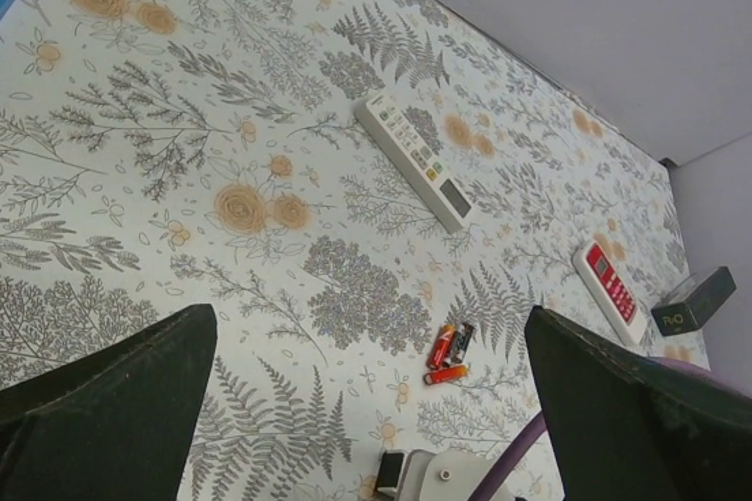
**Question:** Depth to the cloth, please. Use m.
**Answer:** 0.422

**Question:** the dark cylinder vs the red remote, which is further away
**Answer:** red remote

